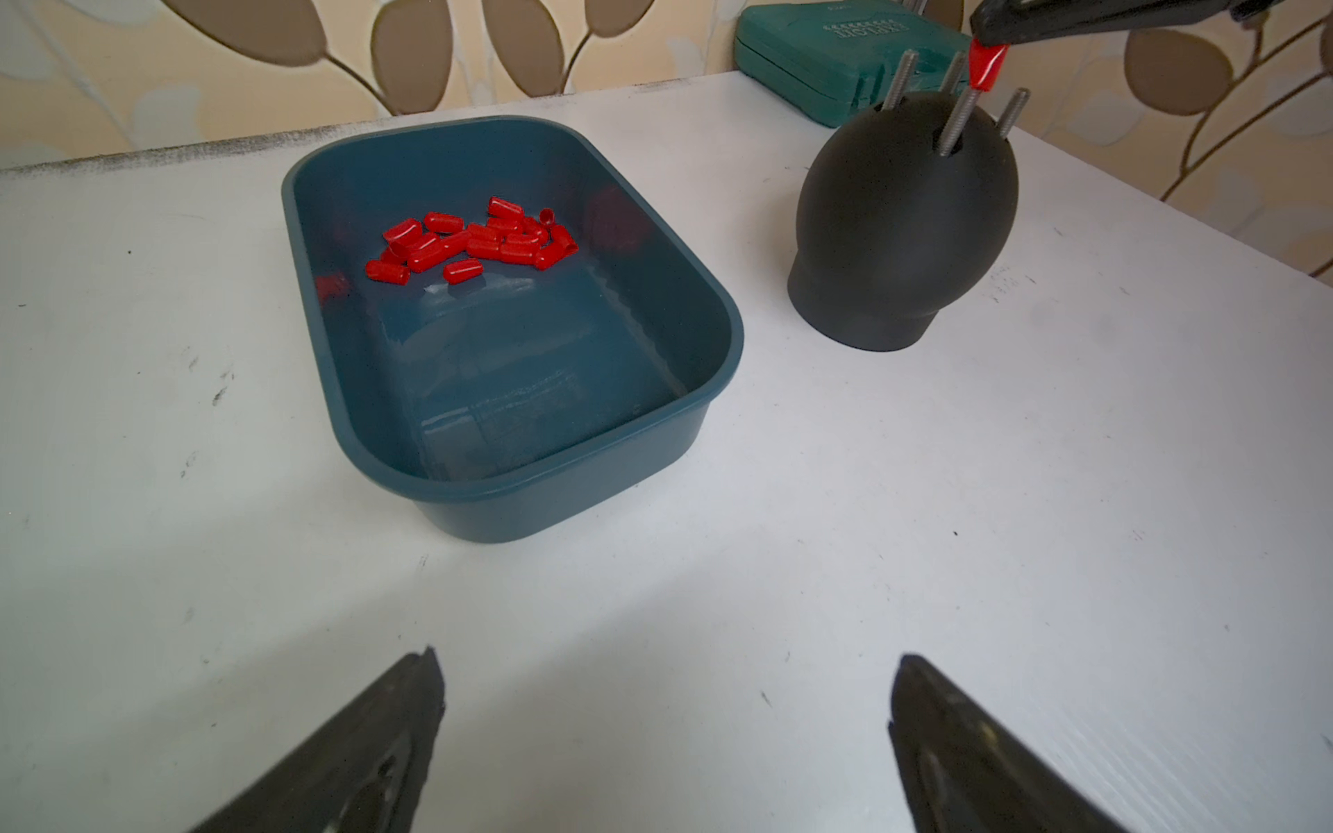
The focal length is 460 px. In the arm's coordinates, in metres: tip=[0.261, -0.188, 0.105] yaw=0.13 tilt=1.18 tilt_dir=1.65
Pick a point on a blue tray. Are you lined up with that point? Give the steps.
Blue tray: pixel (516, 389)
Spot straight below the gripper: (636, 748)
Gap right in the picture ~ -0.072 m
Gap up in the picture ~ 0.153 m
Picture right, in the arm's axes = (cos(yaw), sin(yaw)) = (cos(0.13), sin(0.13)) = (0.992, 0.130)
Picture up, in the arm's axes = (-sin(yaw), cos(yaw)) = (-0.130, 0.992)
Move = gap right * picture right + gap up * picture up = -0.072 * (0.992, 0.130) + 0.153 * (-0.130, 0.992) = (-0.091, 0.142) m
Goal = tip + move = (0.261, -0.188) + (-0.091, 0.142) = (0.170, -0.046) m
Length of the move = sqrt((-0.091)**2 + 0.142**2) = 0.169 m
Lined up (within 0.02 m)? 0.169 >= 0.02, so no
